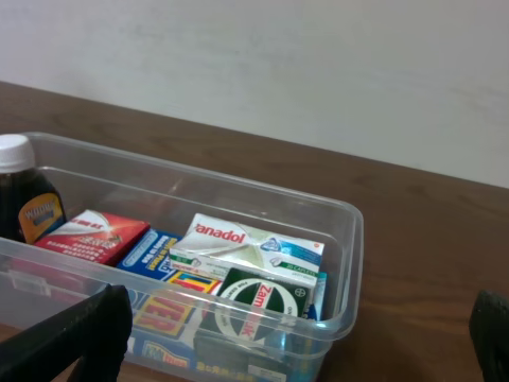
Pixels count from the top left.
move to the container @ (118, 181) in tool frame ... left 17.3 centimetres / down 5.7 centimetres / forward 22.4 centimetres
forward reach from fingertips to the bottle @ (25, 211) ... 16.7 centimetres
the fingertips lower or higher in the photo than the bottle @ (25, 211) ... lower
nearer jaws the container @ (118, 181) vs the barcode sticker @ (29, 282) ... the barcode sticker
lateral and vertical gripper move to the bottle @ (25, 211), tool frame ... left 22.1 centimetres / down 5.8 centimetres
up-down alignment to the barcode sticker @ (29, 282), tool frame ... down 8.0 centimetres
